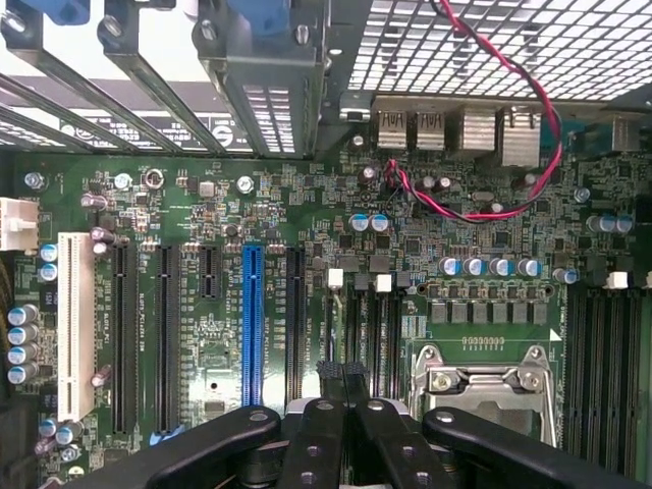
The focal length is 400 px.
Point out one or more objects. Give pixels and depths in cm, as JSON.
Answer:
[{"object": "blue connector", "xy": [251, 326], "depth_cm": 19.1}, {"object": "CPU socket", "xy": [480, 383], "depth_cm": 19.8}, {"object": "ram", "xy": [332, 321], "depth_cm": 19.8}]

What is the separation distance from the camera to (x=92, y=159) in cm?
19.1

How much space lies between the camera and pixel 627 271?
0.204m

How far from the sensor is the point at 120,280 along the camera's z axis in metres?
0.188

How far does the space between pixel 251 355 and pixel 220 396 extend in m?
0.028

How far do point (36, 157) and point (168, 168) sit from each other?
63mm

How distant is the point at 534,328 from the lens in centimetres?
20.5

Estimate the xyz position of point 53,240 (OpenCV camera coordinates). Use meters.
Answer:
(-0.130, -0.004, 0.191)

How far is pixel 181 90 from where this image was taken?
111 millimetres

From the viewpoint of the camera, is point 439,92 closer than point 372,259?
Yes

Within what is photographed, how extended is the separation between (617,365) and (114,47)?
0.829ft

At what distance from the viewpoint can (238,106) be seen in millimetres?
119

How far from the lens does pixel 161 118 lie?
0.449 ft

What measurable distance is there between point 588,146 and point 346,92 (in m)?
0.127

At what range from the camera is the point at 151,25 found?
8.7 cm

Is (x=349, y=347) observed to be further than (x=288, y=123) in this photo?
Yes

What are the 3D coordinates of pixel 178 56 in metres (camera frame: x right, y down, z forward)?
(-0.034, -0.045, 0.092)

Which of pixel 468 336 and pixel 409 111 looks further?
pixel 468 336
